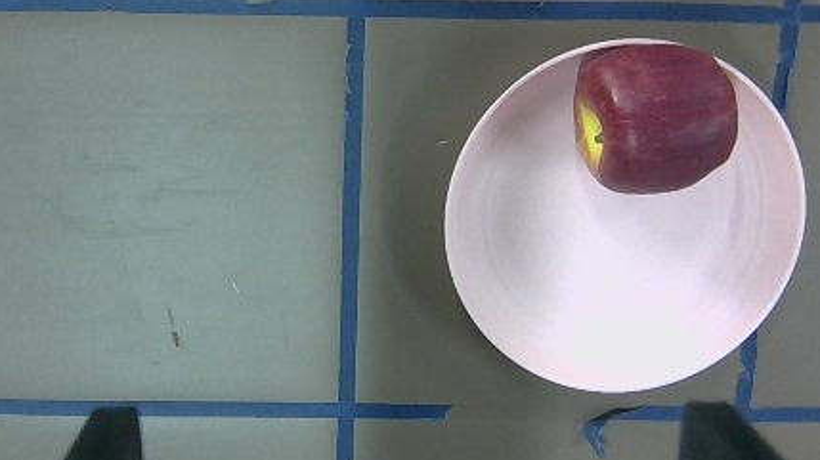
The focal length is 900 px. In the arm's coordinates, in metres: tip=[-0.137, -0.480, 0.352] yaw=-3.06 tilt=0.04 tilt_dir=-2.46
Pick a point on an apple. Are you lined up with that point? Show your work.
Apple: at (654, 104)
Spot straight below the gripper: (360, 164)
Offset right in the picture ≈ 0.136 m
Offset up in the picture ≈ 0.037 m
Picture right, in the arm's axes = (cos(yaw), sin(yaw)) = (cos(-3.06), sin(-3.06)) = (-0.997, -0.082)
Picture up, in the arm's axes = (-sin(yaw), cos(yaw)) = (0.082, -0.997)
Move = offset right × picture right + offset up × picture up = 0.136 × (-0.997, -0.082) + 0.037 × (0.082, -0.997) = (-0.133, -0.048) m
New position = tip + move = (-0.137, -0.480) + (-0.133, -0.048) = (-0.270, -0.528) m
Length of the move = √((-0.133)² + (-0.048)²) = 0.141 m
Lined up (within 0.02 m)? 0.141 ≥ 0.02, so no
